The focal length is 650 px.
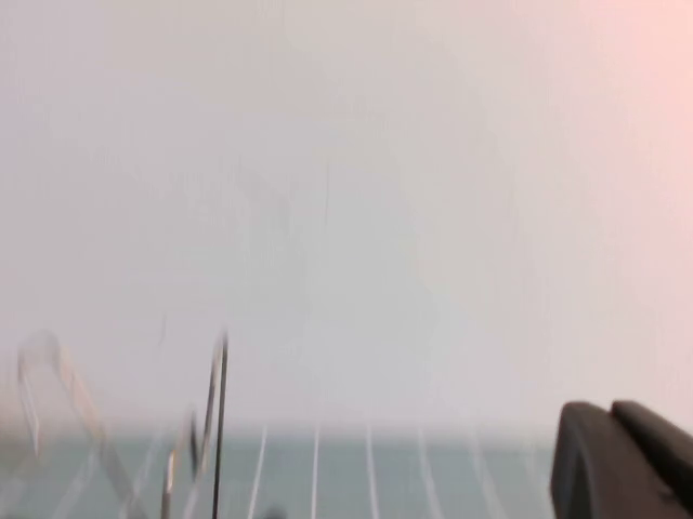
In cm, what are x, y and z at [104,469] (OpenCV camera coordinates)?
(-21.0, 17.1, 57.8)

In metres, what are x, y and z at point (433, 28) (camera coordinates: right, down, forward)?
(0.068, -0.187, 0.504)

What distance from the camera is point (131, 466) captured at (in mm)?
571

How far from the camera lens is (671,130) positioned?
536mm

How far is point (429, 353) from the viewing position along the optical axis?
60.2 centimetres

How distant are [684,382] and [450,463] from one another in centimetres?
23.3

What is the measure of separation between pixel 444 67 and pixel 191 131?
0.682 feet

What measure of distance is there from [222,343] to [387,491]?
19.4 centimetres

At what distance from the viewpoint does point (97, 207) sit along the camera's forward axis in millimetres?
555

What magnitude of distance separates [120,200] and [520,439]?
42.5 cm

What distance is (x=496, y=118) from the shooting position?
0.531 metres

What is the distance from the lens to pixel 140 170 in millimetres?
545

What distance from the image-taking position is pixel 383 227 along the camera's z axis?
0.561 meters

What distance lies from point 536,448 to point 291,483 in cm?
23.8

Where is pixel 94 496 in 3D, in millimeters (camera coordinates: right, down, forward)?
(-206, 184, 545)

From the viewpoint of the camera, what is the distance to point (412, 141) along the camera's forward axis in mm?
536

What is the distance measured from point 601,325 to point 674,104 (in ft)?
0.651

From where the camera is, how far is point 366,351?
601mm
